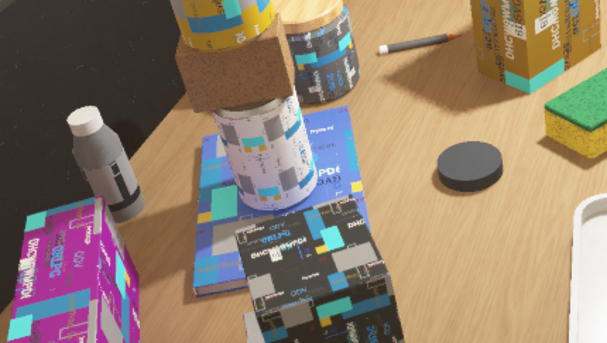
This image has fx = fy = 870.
Report the depth value at the spot at x=263, y=253.
1. 12 in 2. 42 in 3. 19 in 4. 28 in
Answer: 3
Find the depth of the can at x=268, y=153.
1. 29 in 2. 16 in
Answer: 1
The spot at x=163, y=102: less than 36 in from camera?
1. Yes 2. No
Answer: 2
Find the depth of the spot at x=319, y=247.
1. 18 in 2. 56 in 3. 98 in 4. 32 in
Answer: 1
